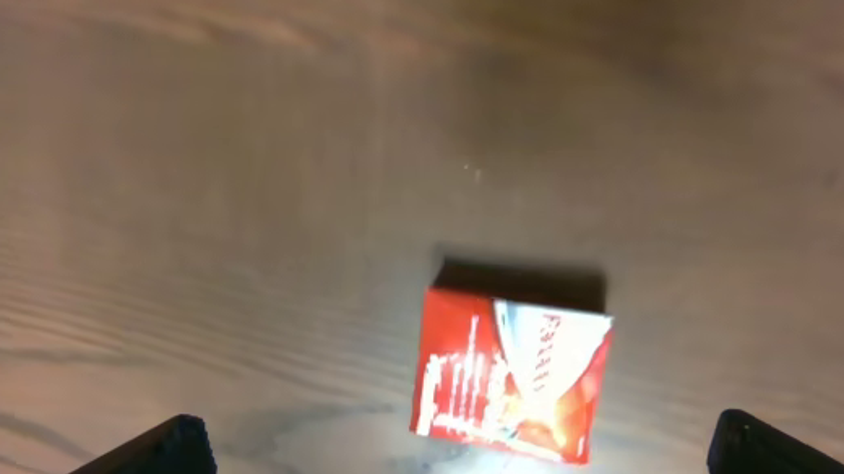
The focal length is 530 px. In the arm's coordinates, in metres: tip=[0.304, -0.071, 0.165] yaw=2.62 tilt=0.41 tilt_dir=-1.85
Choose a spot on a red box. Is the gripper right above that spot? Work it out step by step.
Red box: pixel (513, 356)
Where the gripper would land: (477, 310)
Offset right in the image ≈ 0.017 m
Offset up in the image ≈ -0.021 m
Image right, in the arm's axes = (cos(yaw), sin(yaw)) = (cos(2.62), sin(2.62)) = (-0.867, 0.498)
Image up, in the arm's axes = (-sin(yaw), cos(yaw)) = (-0.498, -0.867)
Move = offset right × image right + offset up × image up = 0.017 × (-0.867, 0.498) + (-0.021) × (-0.498, -0.867) = (-0.004, 0.027) m
Target = tip + move = (0.304, -0.071) + (-0.004, 0.027) = (0.300, -0.044) m
Distance to move = √((-0.004)² + 0.027²) = 0.027 m
Lined up (within 0.02 m)? 0.027 ≥ 0.02, so no
